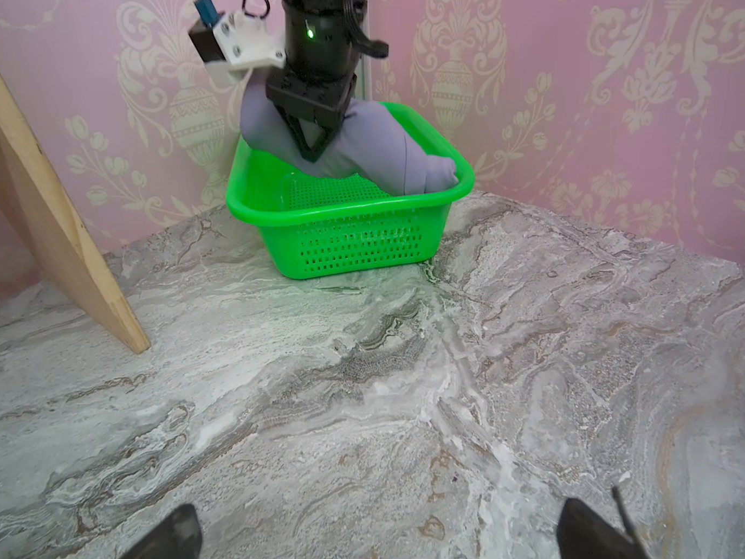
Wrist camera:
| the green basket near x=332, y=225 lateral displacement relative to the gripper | 1.9 inches left |
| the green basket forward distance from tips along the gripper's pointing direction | 11.8 inches |
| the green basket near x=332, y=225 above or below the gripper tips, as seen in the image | above |
